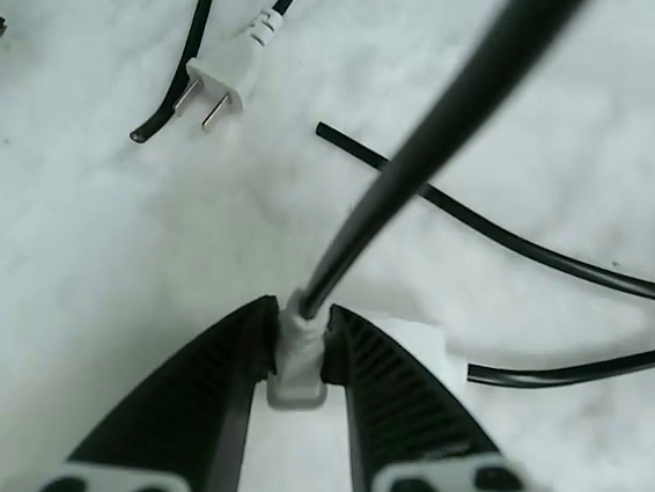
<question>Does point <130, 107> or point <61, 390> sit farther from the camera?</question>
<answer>point <130, 107></answer>
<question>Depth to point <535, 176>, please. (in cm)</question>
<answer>18.1 centimetres</answer>
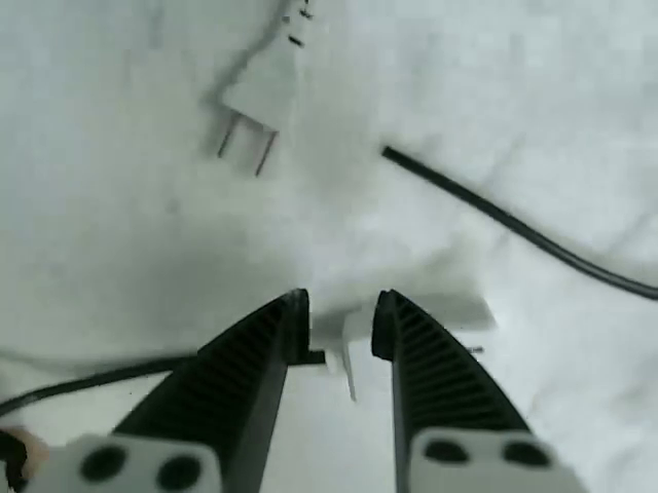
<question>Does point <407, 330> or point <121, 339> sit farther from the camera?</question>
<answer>point <121, 339></answer>
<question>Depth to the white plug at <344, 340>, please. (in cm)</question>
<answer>16.4 centimetres</answer>
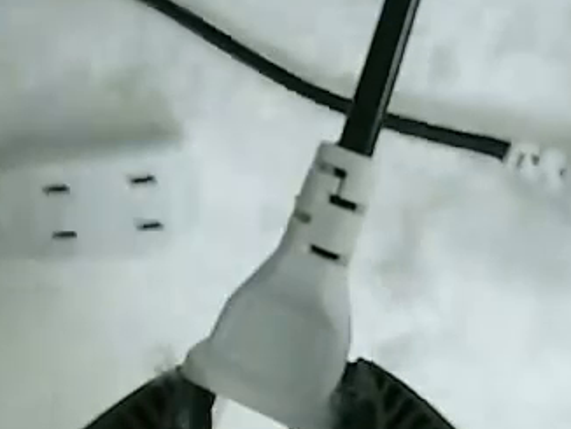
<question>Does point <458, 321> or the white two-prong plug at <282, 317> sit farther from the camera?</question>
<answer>point <458, 321></answer>
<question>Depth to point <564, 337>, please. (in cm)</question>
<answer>22.1 centimetres</answer>
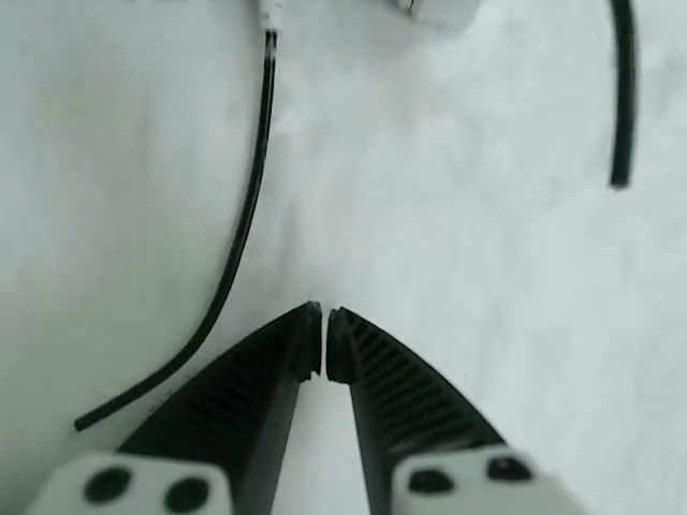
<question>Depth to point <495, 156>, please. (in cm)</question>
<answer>15.0 centimetres</answer>
